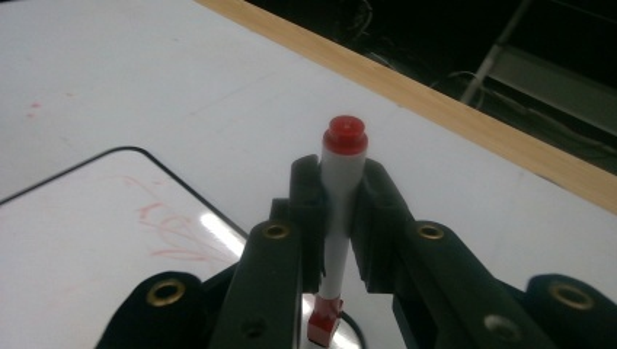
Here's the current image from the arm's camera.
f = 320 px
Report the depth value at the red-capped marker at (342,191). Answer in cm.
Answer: ~8.8cm.
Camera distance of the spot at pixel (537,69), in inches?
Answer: ~50.5in.
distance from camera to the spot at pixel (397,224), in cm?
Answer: ~7.6cm.
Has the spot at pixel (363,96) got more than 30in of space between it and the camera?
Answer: No.
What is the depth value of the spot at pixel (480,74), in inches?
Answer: ~55.2in.
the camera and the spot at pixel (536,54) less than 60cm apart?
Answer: No.
